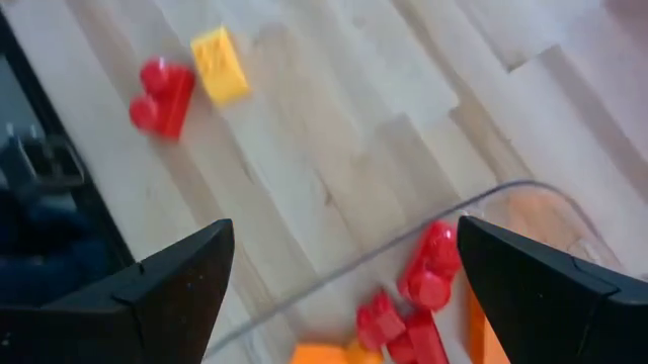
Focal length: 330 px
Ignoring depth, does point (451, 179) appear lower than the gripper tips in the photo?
No.

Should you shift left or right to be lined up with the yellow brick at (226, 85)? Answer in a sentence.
With respect to the fingers, the yellow brick at (226, 85) is located on the left.

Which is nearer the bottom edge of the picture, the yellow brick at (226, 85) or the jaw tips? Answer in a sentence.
The jaw tips are closer to the bottom edge than the yellow brick at (226, 85).

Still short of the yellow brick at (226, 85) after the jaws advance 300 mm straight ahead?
No

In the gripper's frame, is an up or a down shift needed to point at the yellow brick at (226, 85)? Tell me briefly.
Move the gripper up.

